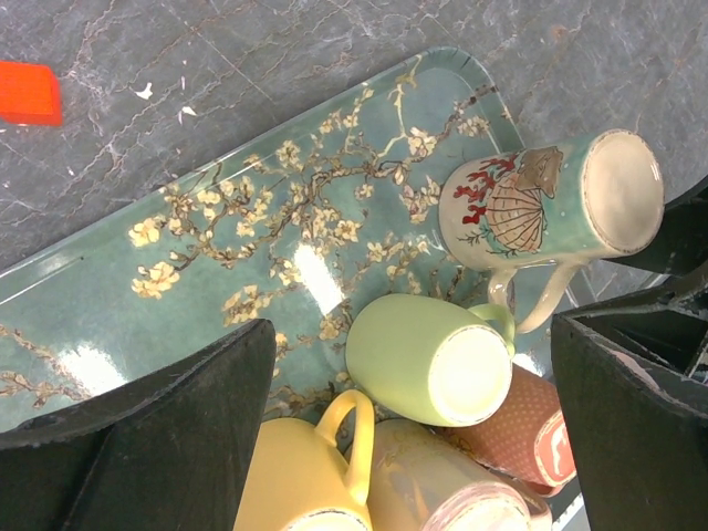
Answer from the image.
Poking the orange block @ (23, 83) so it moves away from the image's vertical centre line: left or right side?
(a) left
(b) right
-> b
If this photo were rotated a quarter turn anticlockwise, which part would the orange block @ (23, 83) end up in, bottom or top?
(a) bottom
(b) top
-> a
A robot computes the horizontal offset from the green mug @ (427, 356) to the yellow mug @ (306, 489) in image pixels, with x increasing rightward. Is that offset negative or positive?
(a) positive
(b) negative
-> b
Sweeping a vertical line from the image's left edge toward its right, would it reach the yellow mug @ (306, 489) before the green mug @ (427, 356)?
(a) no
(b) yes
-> b
